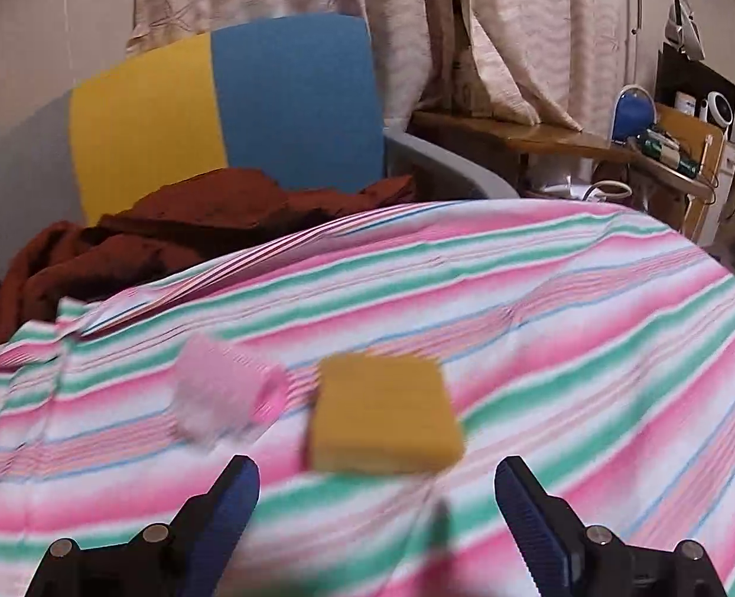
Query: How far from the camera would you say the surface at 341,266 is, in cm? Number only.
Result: 30.9
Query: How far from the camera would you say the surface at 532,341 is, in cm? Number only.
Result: 22.3
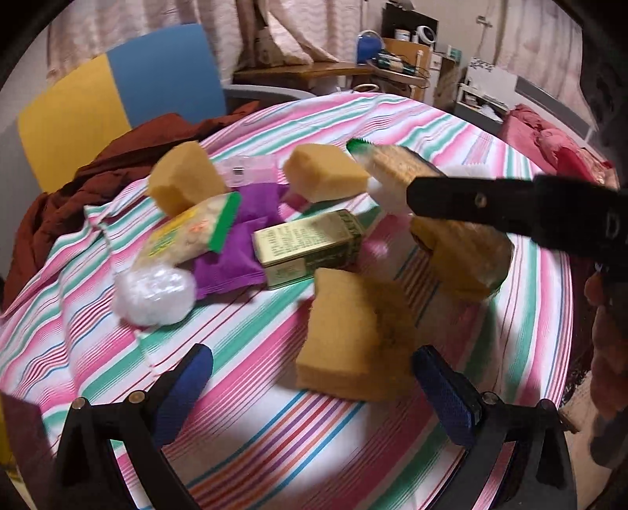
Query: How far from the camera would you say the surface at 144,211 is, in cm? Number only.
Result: 22.7
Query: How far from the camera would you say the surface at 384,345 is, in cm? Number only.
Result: 11.3
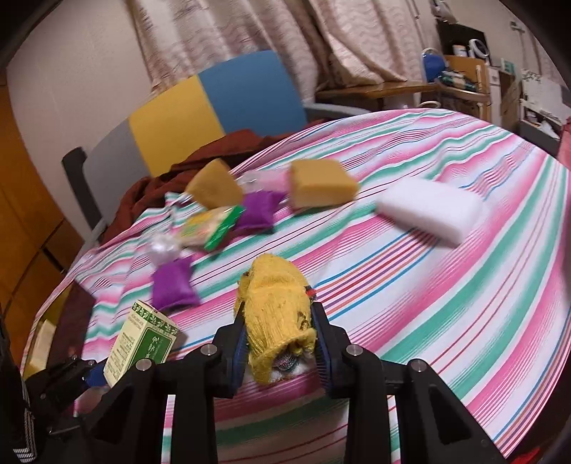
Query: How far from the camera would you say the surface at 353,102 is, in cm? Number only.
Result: 78.2
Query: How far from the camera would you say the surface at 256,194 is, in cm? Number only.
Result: 25.1
